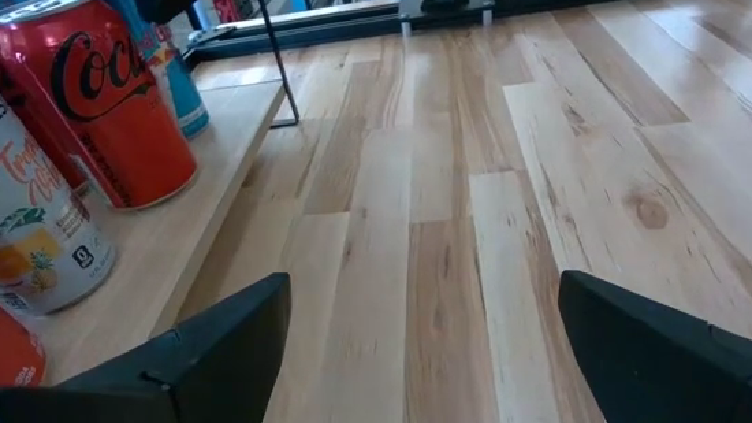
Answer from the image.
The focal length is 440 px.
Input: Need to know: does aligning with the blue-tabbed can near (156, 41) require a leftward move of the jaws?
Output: yes
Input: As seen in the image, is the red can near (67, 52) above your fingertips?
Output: yes
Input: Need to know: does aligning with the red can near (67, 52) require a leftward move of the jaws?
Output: yes
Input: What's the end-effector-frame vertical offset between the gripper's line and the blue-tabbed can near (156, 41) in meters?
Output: up 0.066 m
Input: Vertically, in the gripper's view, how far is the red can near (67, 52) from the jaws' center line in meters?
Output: up 0.057 m
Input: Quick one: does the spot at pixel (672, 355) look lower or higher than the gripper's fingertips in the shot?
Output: lower
